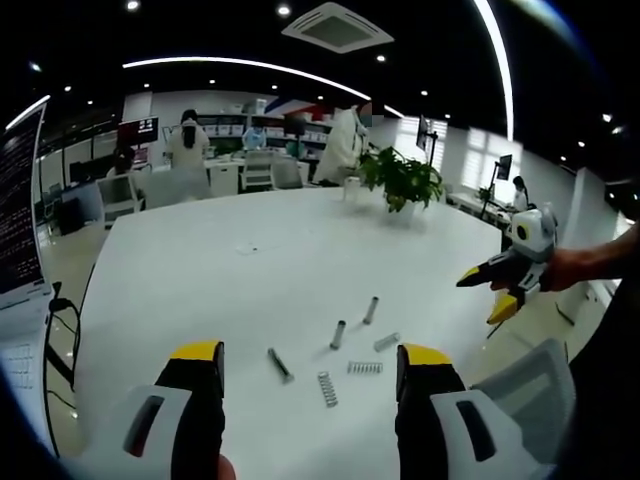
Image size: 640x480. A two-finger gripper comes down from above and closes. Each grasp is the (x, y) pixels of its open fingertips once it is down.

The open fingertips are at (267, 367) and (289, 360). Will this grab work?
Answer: Yes

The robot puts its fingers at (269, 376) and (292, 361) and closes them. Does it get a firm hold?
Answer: Yes

